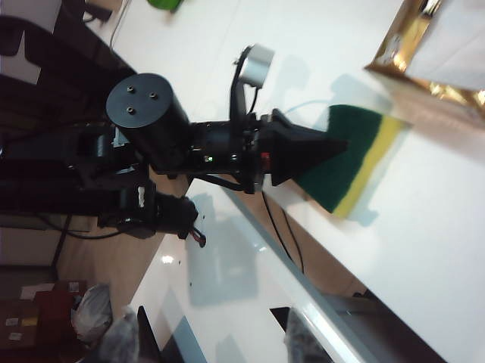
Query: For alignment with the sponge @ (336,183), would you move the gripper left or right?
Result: right
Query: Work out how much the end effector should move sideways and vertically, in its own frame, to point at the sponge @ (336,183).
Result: right: 3.7in; down: 4.1in
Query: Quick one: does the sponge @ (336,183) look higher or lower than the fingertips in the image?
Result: higher
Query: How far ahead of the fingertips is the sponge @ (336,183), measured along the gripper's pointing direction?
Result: 9.3in
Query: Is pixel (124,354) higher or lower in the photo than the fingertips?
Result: lower
